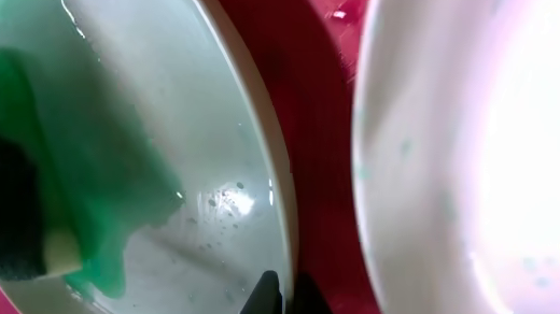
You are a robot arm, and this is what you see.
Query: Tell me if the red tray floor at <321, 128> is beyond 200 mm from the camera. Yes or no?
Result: No.
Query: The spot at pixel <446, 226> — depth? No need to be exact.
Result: 8 cm.
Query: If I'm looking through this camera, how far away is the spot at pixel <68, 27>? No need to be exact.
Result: 12 cm.
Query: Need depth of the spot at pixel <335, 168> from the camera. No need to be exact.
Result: 9 cm.
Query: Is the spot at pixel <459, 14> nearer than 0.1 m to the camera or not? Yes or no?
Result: Yes.
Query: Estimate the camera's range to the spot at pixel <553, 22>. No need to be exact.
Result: 6 cm.
